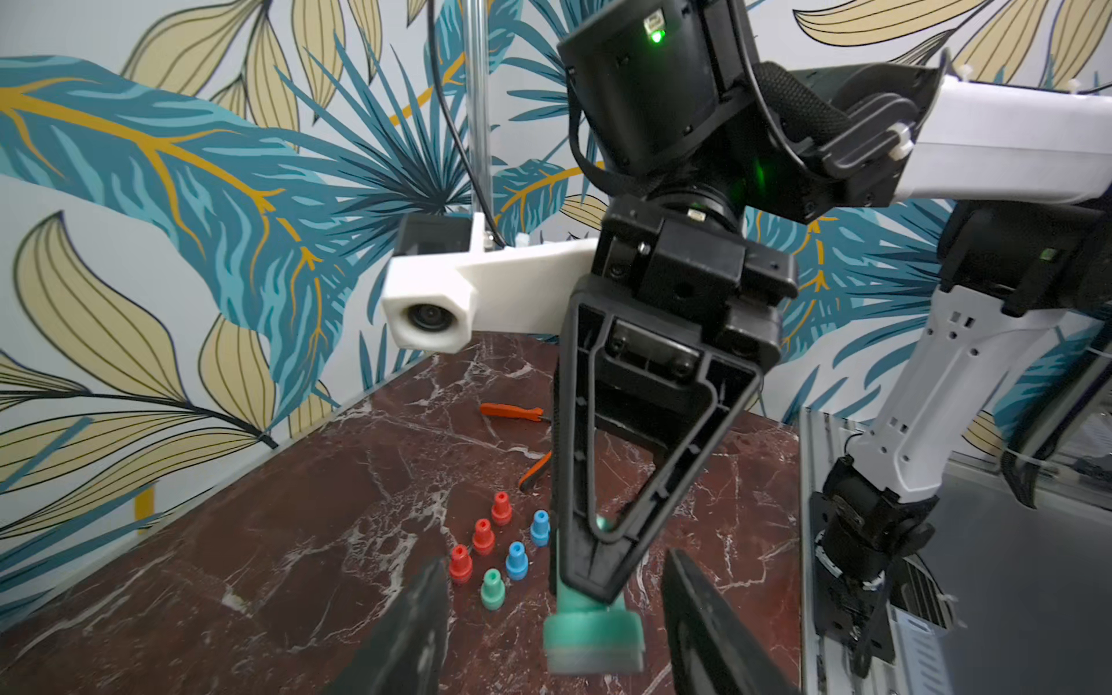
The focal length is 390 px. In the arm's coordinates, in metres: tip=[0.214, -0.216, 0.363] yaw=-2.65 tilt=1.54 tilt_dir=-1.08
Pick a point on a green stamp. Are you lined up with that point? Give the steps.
Green stamp: pixel (592, 632)
Where the gripper would land if lowered straight down: (554, 583)
Offset right in the picture ≈ 0.010 m
Offset up in the picture ≈ -0.007 m
Picture right, in the arm's axes = (cos(yaw), sin(yaw)) = (cos(-2.65), sin(-2.65)) = (-0.882, -0.472)
Picture up, in the arm's axes = (-sin(yaw), cos(yaw)) = (0.472, -0.882)
Move = offset right × picture right + offset up × picture up = 0.010 × (-0.882, -0.472) + (-0.007) × (0.472, -0.882) = (-0.012, 0.001) m
Goal = tip + move = (0.214, -0.216) + (-0.012, 0.001) = (0.202, -0.215) m
Distance to move = √((-0.012)² + 0.001²) = 0.012 m
Lined up (within 0.02 m)? 0.012 < 0.02, so yes
